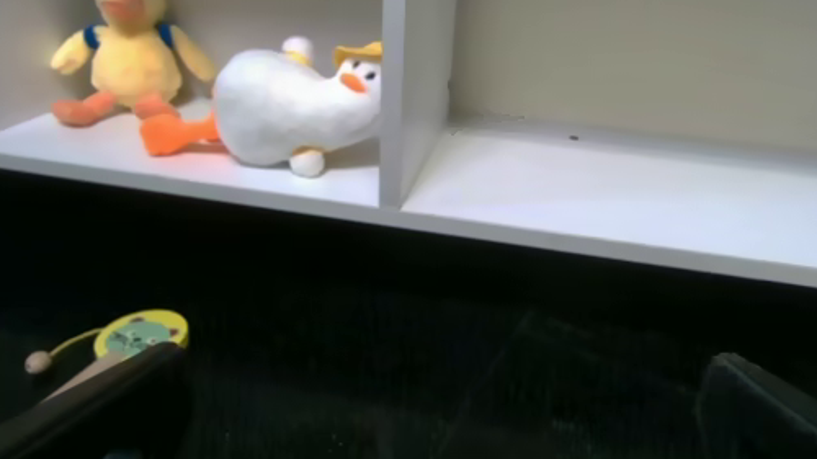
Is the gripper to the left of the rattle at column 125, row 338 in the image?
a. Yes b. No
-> b. No
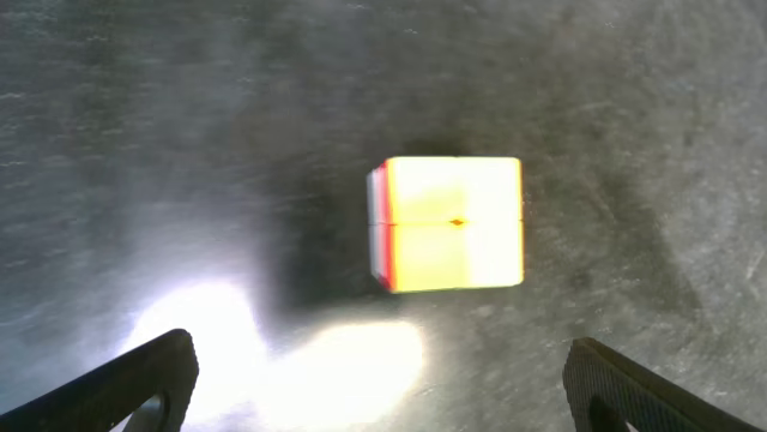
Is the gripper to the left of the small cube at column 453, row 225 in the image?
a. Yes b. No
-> a. Yes
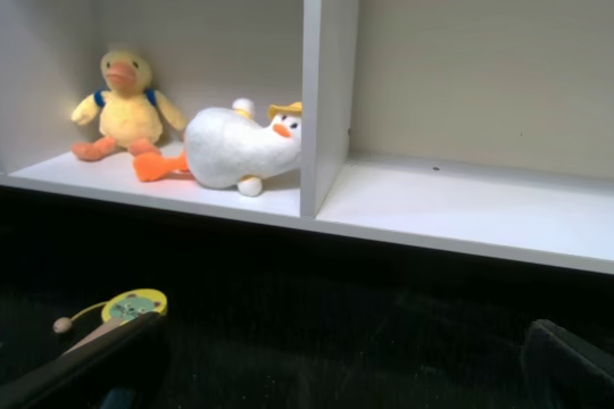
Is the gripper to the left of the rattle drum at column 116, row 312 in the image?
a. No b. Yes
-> a. No
